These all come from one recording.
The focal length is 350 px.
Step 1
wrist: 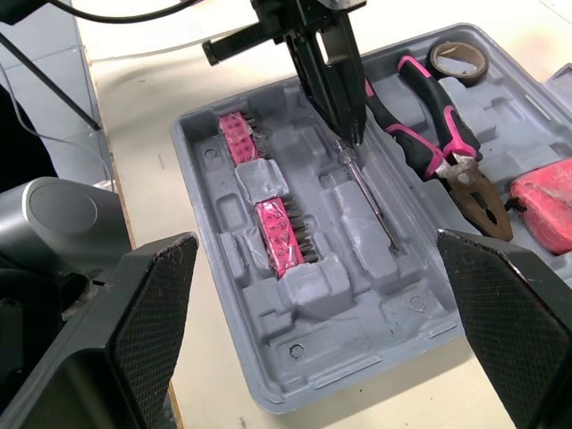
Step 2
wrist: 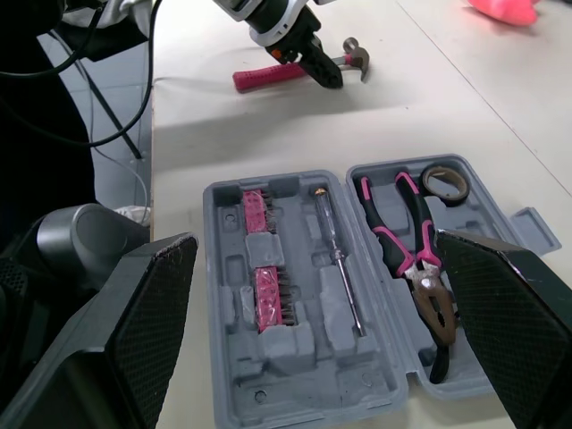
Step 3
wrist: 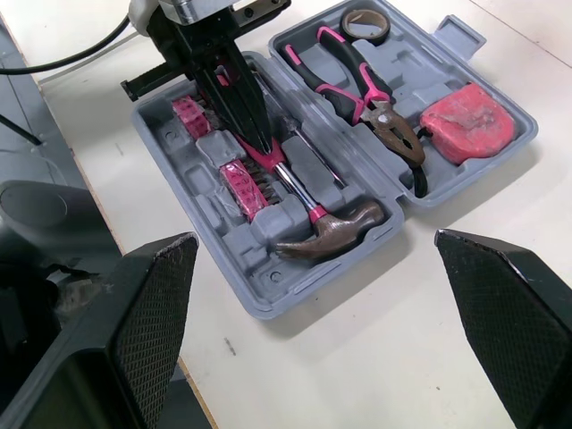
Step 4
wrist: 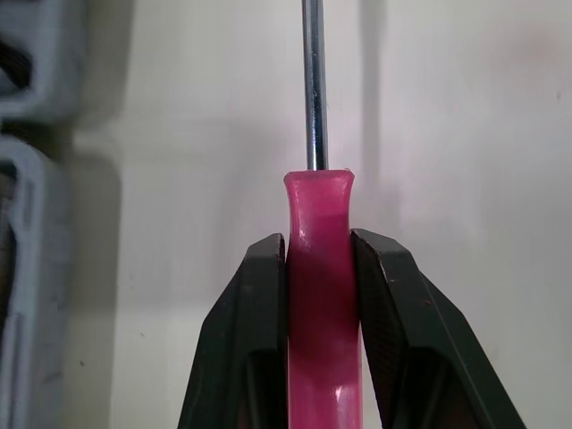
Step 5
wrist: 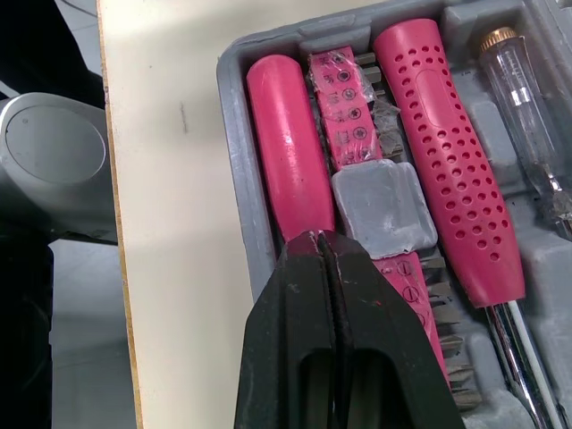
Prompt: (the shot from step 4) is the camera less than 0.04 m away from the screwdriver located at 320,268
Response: no

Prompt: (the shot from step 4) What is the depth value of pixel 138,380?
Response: 0.120 m

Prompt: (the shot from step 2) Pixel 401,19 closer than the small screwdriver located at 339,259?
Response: no

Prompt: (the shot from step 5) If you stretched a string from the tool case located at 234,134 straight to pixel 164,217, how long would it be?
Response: 0.066 m

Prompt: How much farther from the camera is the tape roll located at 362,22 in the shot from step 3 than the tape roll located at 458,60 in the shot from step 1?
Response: 0.047 m

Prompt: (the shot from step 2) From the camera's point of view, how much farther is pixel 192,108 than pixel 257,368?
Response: 0.223 m

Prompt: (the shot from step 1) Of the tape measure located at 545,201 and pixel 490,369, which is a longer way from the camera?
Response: the tape measure located at 545,201

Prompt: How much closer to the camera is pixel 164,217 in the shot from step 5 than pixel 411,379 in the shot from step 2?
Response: 0.069 m

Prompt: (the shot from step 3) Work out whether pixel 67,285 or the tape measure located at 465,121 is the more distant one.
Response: pixel 67,285

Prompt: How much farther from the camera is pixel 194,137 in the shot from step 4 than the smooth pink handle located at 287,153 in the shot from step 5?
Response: 0.021 m

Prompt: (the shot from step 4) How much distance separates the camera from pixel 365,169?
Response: 0.134 m

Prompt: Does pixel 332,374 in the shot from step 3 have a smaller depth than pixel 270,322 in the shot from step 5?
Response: no

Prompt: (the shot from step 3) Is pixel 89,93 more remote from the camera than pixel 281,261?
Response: yes

